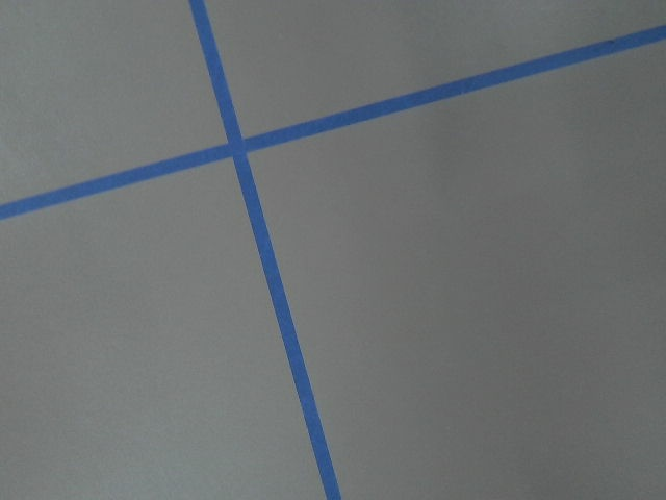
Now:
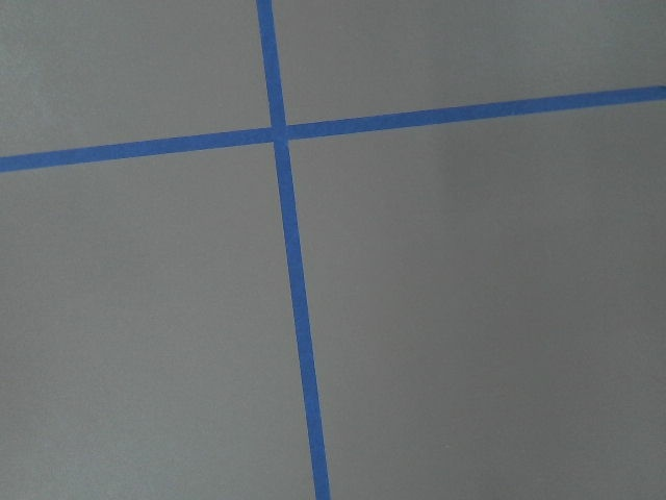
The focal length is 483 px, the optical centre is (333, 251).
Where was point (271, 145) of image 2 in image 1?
[230, 160]
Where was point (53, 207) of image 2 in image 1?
[33, 251]
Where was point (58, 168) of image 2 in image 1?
[33, 213]
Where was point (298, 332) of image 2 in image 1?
[283, 337]
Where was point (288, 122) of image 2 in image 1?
[244, 135]
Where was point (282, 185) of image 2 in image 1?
[247, 197]
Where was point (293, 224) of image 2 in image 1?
[264, 233]
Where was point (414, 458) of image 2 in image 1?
[415, 443]
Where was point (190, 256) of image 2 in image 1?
[170, 279]
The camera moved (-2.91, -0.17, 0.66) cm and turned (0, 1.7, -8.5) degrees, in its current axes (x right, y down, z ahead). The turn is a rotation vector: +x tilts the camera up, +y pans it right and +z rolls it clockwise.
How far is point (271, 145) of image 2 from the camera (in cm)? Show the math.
Match in image 1: (230, 160)
Lens distortion: small
Corrected for the turn = (230, 160) rotated by (0, -1.7, 8.5) degrees = (230, 144)
Disparity in x = 230 - 271 = -41 px
Pixels from centre = 230 - 333 = -103 px
Depth = (focal length * move right - pixels from centre * move ahead) / disparity = (483 * (-2.91) - (-103) * 0.66) / (-41) = (-1405.53 - (-67.98)) / (-41) = -1337.55 / (-41) = 32.6 cm
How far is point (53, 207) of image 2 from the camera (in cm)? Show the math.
Match in image 1: (33, 251)
Lens distortion: small
Corrected for the turn = (33, 251) rotated by (0, -1.7, 8.5) degrees = (16, 205)
Disparity in x = 16 - 53 = -37 px
Pixels from centre = 16 - 333 = -317 px
Depth = (focal length * move right - pixels from centre * move ahead) / disparity = (483 * (-2.91) - (-317) * 0.66) / (-37) = (-1405.53 - (-209.22)) / (-37) = -1196.31 / (-37) = 32.3 cm
